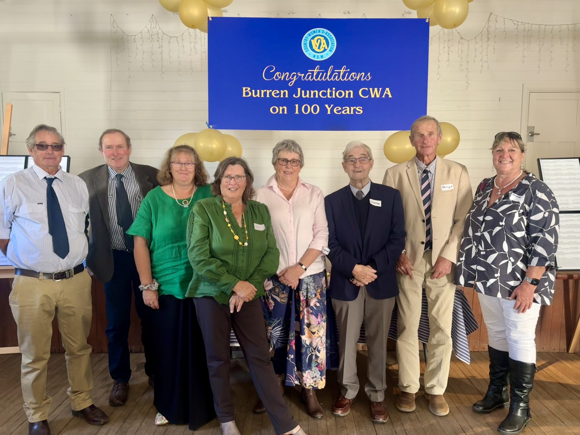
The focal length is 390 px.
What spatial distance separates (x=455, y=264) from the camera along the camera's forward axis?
2.63m

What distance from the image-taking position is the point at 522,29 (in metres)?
4.87

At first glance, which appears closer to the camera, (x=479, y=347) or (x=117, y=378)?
(x=117, y=378)

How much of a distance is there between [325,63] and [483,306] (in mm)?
2415

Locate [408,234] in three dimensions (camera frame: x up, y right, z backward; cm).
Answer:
(-11, 81, -268)

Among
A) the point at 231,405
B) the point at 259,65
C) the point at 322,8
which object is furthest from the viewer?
the point at 322,8

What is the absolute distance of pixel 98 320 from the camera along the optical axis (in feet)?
11.8

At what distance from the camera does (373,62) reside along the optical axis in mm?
3559

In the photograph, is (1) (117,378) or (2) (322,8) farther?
(2) (322,8)

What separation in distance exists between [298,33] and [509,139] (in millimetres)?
2076

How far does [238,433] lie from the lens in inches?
92.0

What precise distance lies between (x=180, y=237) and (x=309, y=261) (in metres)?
0.80

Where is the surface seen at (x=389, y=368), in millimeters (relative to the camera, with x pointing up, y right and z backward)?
(-1311, 864, -3420)

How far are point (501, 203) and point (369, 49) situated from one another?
191 cm

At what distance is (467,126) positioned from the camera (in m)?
5.02

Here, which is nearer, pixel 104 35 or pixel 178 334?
pixel 178 334

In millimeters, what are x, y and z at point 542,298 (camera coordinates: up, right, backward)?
(-482, 1507, -2346)

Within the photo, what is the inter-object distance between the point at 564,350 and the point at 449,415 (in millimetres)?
1817

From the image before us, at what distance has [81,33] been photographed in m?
4.93

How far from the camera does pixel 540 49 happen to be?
4.91 meters

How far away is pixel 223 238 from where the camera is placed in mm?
2201

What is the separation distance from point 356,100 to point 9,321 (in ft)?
12.3

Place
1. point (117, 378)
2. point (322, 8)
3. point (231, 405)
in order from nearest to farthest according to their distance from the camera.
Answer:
point (231, 405)
point (117, 378)
point (322, 8)
